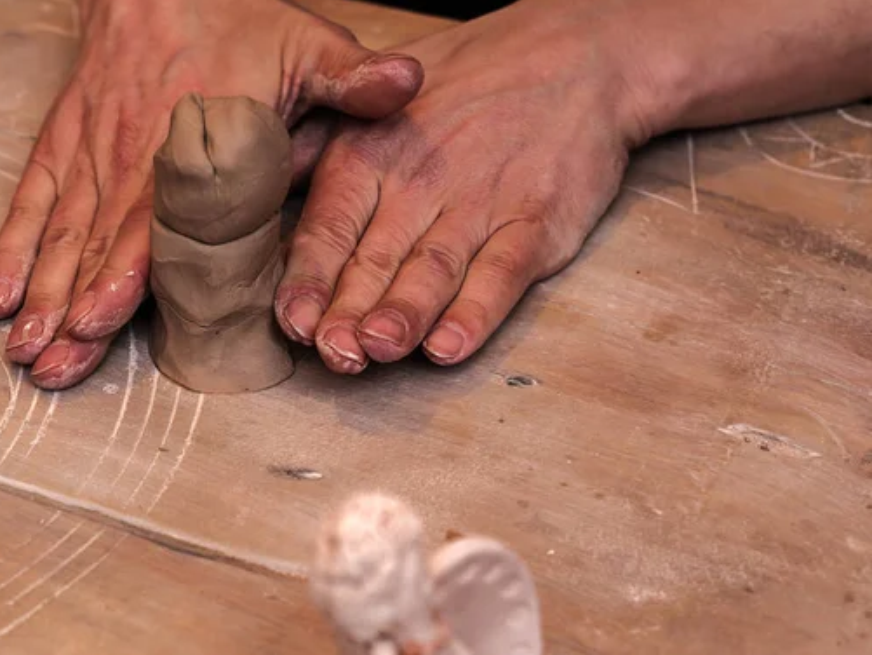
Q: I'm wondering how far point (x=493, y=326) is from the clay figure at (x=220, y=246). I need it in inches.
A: They're about 4.6 inches apart.
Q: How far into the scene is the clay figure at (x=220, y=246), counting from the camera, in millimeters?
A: The camera is 781 millimeters from the clay figure at (x=220, y=246).
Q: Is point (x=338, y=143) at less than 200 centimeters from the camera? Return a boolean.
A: True
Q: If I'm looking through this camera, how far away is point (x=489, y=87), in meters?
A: It's 0.886 meters away.
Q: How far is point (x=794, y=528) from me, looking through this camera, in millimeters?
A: It's 749 millimeters away.
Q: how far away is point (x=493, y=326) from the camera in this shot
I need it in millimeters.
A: That's 816 millimeters.
